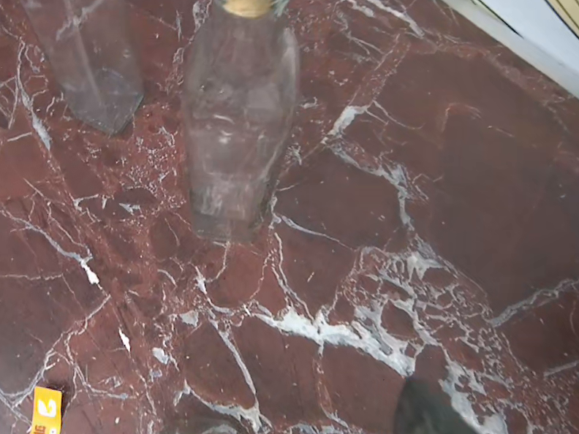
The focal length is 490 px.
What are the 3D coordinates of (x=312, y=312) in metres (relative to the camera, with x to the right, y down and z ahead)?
(0.012, 0.062, 0.392)

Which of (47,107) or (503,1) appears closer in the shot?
(47,107)

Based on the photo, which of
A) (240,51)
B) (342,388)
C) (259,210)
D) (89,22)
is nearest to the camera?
(240,51)

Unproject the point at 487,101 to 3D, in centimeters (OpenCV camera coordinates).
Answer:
(16.7, -9.7, 46.7)

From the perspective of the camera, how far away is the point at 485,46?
48.4cm

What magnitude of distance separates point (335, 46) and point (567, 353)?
27.7 cm

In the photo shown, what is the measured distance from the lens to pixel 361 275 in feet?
1.332

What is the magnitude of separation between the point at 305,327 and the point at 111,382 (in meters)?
0.144

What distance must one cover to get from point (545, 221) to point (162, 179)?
301 millimetres

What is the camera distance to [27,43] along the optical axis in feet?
1.358

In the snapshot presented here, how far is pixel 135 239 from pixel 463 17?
36.1 centimetres

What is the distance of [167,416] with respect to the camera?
14.00 inches

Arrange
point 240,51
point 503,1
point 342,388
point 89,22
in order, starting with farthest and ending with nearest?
point 503,1, point 342,388, point 89,22, point 240,51

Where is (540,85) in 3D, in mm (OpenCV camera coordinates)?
(214, -113, 480)

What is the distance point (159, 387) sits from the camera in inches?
14.15

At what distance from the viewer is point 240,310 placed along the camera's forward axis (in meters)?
0.383

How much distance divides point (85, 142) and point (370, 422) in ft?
0.952

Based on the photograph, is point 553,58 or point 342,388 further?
point 553,58

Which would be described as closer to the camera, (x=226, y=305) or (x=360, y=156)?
(x=226, y=305)

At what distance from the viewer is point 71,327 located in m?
0.358

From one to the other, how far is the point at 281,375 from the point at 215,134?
20.2cm

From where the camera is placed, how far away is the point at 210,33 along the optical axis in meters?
0.191

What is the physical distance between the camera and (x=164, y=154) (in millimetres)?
406
